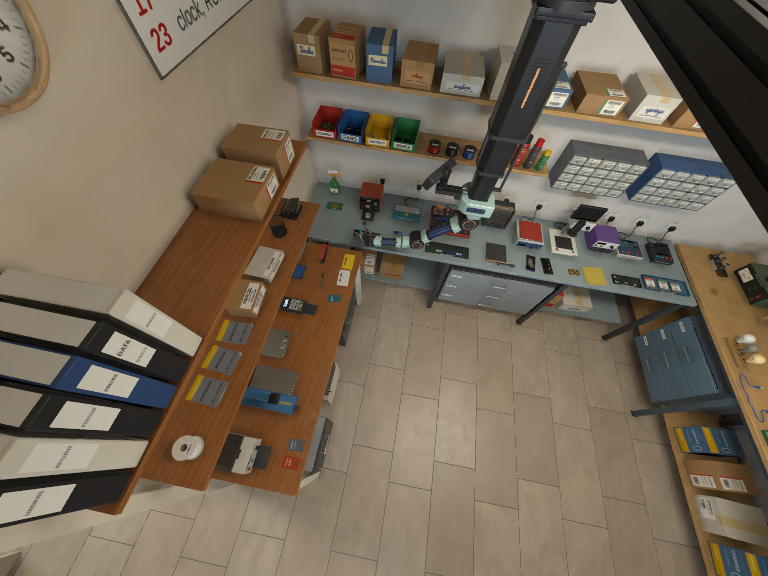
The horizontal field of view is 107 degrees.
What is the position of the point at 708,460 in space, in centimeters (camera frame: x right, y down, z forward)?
(243.2, 129.3, 212.1)

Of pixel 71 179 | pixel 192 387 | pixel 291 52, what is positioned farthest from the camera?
pixel 291 52

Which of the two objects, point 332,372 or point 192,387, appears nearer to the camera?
point 192,387

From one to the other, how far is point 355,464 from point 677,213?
305.5 cm

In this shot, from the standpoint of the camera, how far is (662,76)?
1399 mm

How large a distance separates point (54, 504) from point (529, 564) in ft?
8.549

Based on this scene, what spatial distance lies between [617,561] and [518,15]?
3400mm

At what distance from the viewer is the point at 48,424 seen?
19.52 inches

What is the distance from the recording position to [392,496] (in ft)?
6.836

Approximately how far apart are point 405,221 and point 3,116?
1948mm

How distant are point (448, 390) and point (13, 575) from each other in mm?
3127

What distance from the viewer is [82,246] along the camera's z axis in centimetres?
76.0

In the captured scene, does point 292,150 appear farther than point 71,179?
Yes

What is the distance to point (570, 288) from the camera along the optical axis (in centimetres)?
267.1

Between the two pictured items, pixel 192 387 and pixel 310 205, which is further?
pixel 310 205

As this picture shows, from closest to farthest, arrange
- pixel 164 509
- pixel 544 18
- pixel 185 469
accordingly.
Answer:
pixel 544 18 → pixel 185 469 → pixel 164 509

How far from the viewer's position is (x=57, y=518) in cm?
81.1

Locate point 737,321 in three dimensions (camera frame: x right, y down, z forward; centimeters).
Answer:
(245.9, 23.3, 196.8)

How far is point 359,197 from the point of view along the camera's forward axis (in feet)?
7.162

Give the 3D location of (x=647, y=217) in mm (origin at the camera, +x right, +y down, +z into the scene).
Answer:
(2017, -540, 2167)

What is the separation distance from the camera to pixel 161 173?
0.955 metres

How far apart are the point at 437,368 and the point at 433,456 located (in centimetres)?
69.0

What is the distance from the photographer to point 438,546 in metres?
1.959
